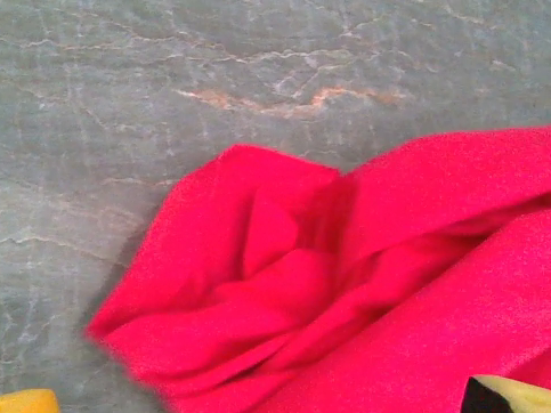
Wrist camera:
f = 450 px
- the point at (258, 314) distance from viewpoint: 21 cm.
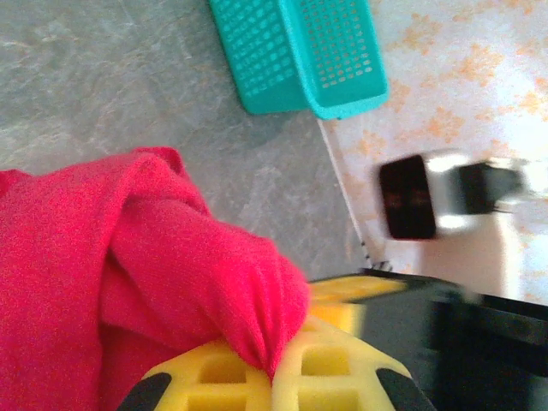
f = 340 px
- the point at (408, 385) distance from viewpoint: 6 cm.
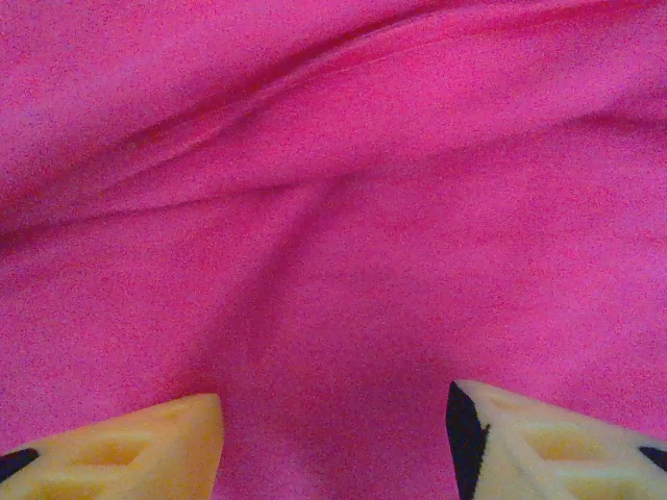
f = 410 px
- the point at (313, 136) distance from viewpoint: 10 cm.
